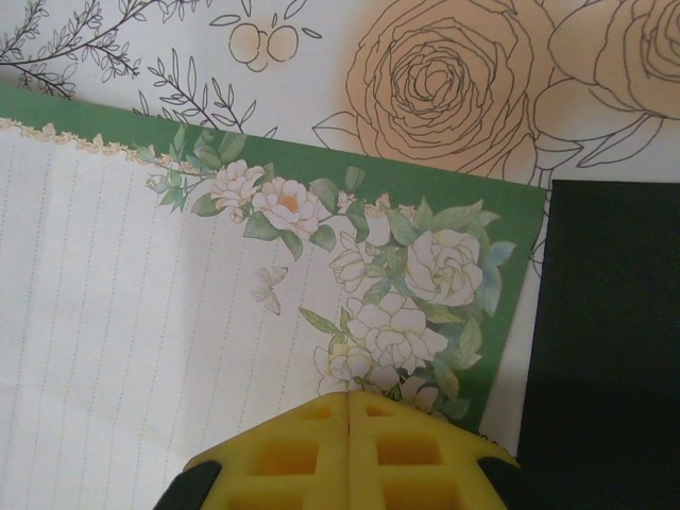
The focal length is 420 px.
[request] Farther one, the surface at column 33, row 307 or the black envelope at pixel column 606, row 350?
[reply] the surface at column 33, row 307
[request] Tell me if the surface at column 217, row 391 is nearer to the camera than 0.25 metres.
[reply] yes
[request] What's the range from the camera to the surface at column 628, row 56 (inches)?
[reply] 2.8 inches
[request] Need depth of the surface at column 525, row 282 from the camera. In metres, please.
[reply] 0.079 metres
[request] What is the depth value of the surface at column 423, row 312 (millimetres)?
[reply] 87 millimetres
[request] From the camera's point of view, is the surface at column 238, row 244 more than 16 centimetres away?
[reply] no
